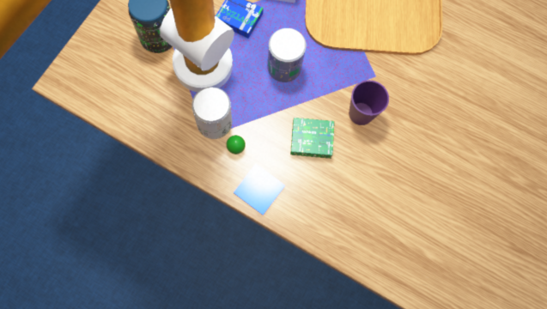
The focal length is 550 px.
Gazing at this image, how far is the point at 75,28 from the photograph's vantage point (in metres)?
2.068

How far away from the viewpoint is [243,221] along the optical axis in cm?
189.5

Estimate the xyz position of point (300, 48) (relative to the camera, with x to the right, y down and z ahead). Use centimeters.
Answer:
(5.4, -20.9, 107.5)

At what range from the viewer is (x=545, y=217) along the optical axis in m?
1.117

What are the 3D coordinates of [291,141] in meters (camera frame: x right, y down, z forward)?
(0.037, -0.027, 1.125)

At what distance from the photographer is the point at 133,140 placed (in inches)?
44.32

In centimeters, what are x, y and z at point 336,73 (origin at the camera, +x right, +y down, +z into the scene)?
(13.5, -17.5, 118.4)

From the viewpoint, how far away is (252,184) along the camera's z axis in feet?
3.624

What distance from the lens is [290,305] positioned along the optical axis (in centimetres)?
182.7

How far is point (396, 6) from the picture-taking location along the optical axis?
123.1 cm

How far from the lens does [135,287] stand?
5.974 feet

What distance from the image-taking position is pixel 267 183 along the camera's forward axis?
110.7 centimetres
